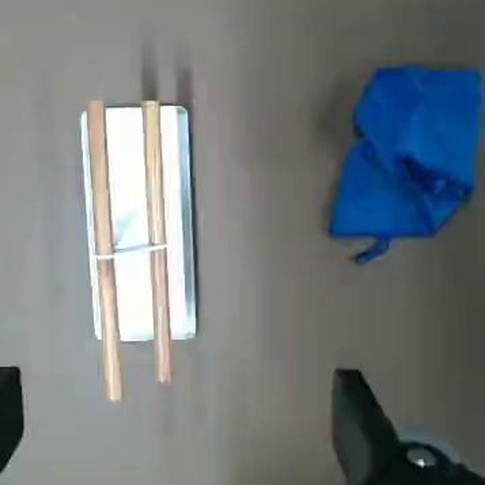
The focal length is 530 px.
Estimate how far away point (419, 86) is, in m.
0.518
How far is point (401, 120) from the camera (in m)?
0.520
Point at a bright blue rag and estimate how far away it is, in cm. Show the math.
Position in the image: (406, 178)
Opposite edges: (396, 235), (426, 68)
Size in the image = sqrt((426 - 396)^2 + (235 - 68)^2) = 170 px
Real size: about 16.9 cm
Depth = focal length * real size / size in the image = 530 * 16.9 / 170 = 52.7 cm
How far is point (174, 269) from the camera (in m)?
0.537
